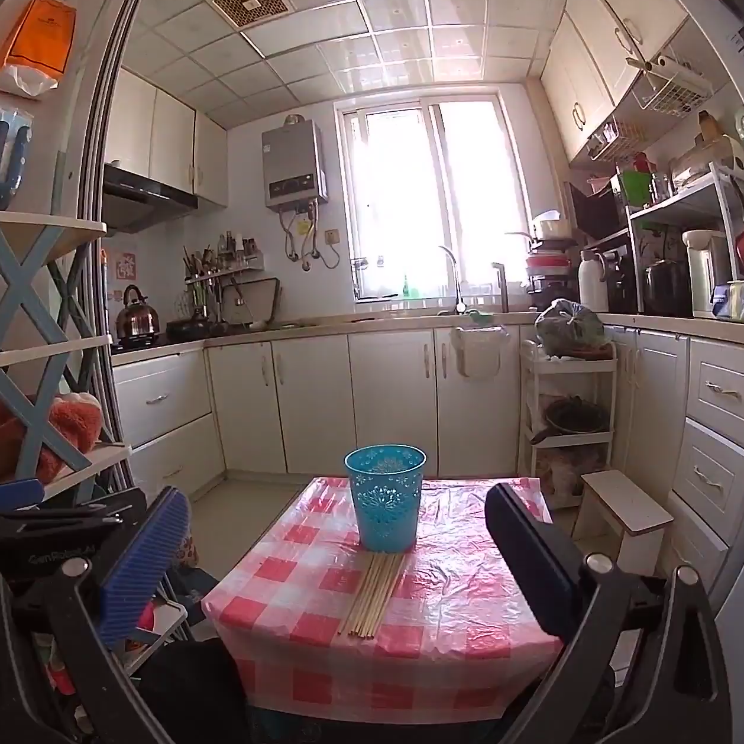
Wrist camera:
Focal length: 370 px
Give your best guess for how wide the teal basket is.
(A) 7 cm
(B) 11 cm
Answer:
(B)
